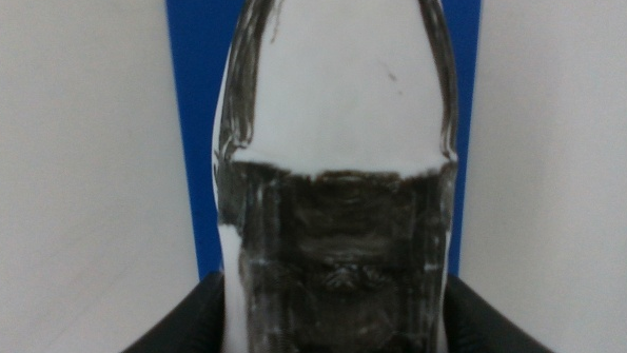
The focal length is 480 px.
Q: Give me the range from the camera to the spot at pixel x=254, y=287. Answer in cm.
A: 8.4
Q: Give me the range from the camera to the spot at pixel x=320, y=223. Answer in cm.
A: 8.3
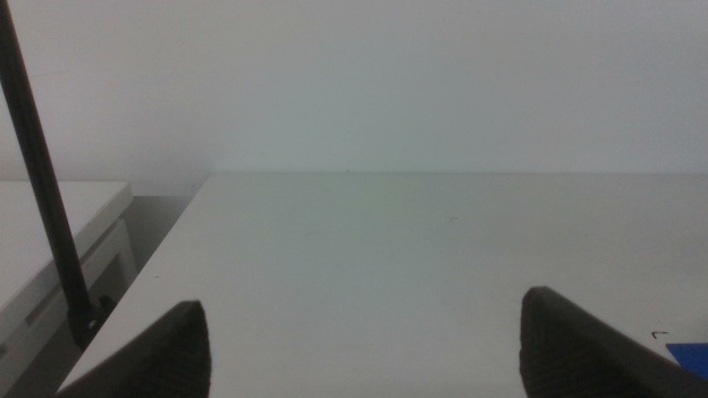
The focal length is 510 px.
Q: Give me the range from the camera to the spot at pixel x=27, y=96. Answer in cm.
A: 39.9
Q: Give me the range from the camera to the spot at pixel x=404, y=98. Answer in cm.
A: 61.1
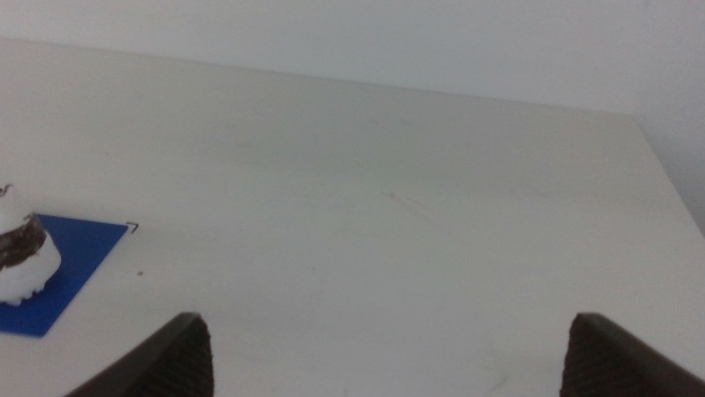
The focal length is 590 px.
Q: Give me the range from the camera to the spot at pixel x=556, y=21. Answer in cm.
A: 58.1
Q: Give me the range from the camera to the spot at pixel x=683, y=285. Answer in cm.
A: 37.7
